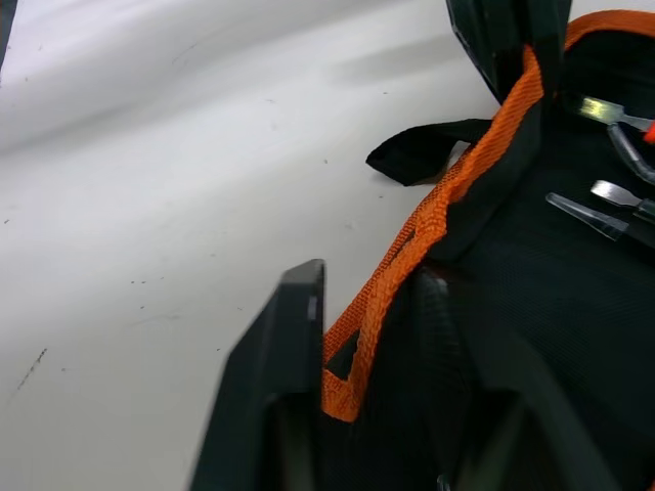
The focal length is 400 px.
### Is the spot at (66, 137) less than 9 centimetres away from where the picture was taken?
No.

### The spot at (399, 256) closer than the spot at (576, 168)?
Yes.

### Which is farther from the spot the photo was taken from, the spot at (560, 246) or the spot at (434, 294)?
The spot at (560, 246).

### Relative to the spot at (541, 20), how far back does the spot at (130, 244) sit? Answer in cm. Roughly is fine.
6 centimetres.

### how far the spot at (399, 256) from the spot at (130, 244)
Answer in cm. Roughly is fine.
12 centimetres.

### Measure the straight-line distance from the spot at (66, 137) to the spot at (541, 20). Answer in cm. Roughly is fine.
22 centimetres.

